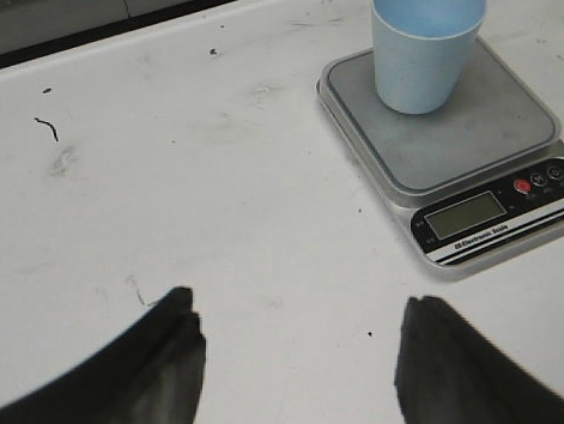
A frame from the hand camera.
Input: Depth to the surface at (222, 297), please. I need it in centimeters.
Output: 40.3 centimeters
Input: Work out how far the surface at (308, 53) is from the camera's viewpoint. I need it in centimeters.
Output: 53.4 centimeters
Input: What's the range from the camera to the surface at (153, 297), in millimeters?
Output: 407 millimeters
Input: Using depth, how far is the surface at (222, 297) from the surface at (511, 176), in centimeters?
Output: 22.4 centimeters
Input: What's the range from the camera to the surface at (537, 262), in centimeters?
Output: 40.5 centimeters
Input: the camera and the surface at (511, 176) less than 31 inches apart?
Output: yes
